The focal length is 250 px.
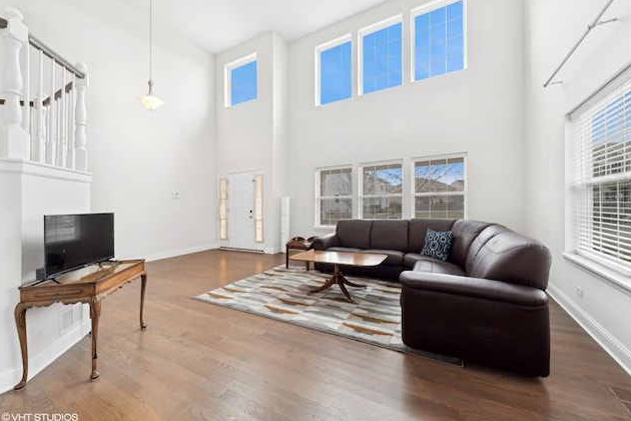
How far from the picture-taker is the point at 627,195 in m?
2.01

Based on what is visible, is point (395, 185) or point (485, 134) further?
point (395, 185)

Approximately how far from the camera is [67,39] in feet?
14.3

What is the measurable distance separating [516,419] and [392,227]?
3229 mm

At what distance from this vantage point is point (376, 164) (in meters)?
5.48

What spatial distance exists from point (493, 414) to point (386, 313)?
1.35 metres

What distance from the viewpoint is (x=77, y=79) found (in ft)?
8.12

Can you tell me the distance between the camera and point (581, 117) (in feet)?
8.49

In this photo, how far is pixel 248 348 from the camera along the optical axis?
2068 mm

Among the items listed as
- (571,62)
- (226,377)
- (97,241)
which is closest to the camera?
(226,377)

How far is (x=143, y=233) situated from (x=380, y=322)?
5.24 metres

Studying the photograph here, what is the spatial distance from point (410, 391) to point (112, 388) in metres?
1.87

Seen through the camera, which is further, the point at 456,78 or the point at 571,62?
the point at 456,78

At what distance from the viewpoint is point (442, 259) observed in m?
3.57

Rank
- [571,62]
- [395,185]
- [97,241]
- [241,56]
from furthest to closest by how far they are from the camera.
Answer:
[241,56] → [395,185] → [571,62] → [97,241]

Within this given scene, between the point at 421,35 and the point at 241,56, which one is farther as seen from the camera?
the point at 241,56

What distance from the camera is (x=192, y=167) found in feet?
21.4

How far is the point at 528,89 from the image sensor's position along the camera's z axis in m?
4.01

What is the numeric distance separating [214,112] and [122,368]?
6761 mm

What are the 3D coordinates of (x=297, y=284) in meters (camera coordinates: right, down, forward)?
(-0.26, 1.08, 3.73)

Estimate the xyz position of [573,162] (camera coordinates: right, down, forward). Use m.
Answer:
(2.81, -0.52, 2.76)

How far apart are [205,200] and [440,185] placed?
5.73 m

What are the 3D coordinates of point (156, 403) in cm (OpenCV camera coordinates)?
(-93, 113, 148)
